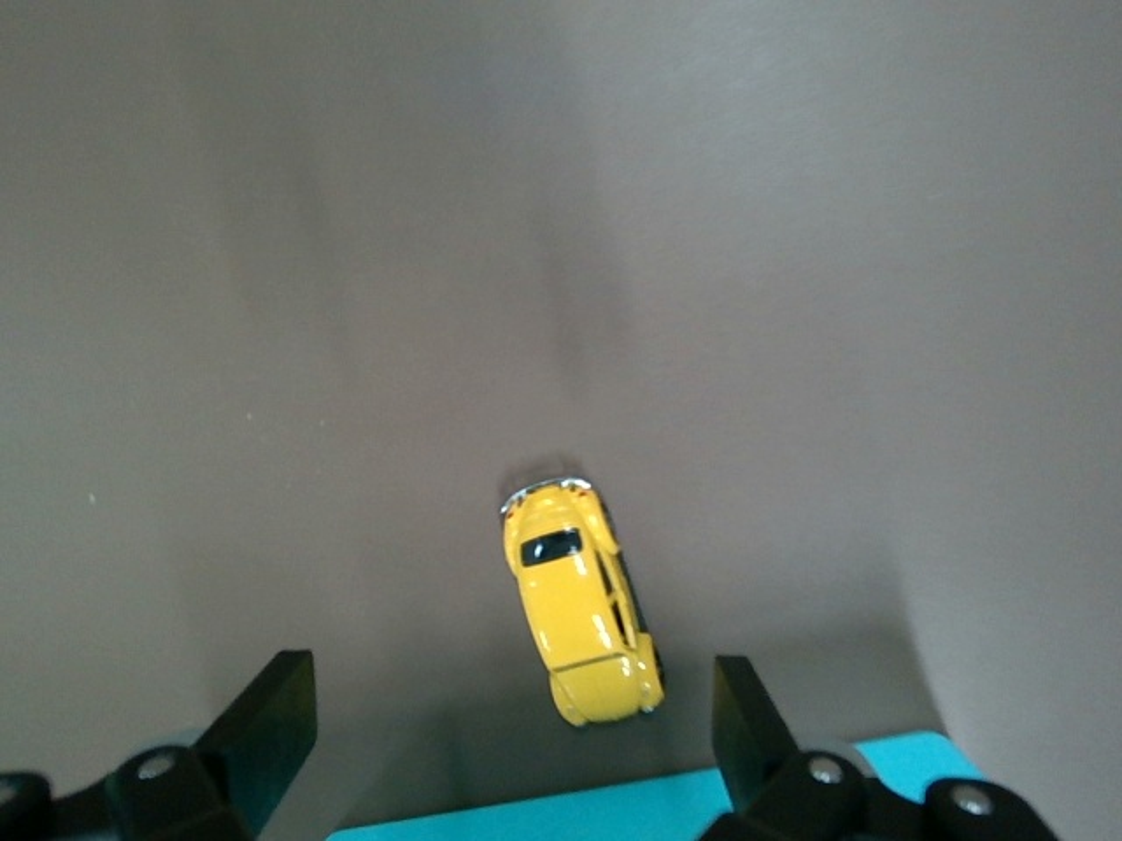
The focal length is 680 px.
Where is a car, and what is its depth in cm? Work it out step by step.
Location: (579, 621)
Opposite edges: (541, 484), (619, 719)
Size in pixels = sqrt((619 - 541)**2 + (719 - 484)**2) = 248 px
Real size ~ 10.3 cm
Depth = focal length * real size / size in pixels = 680 * 10.3 / 248 = 28.2 cm
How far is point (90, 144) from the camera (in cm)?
30.7
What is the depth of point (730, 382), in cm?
28.4
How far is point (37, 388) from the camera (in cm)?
32.5
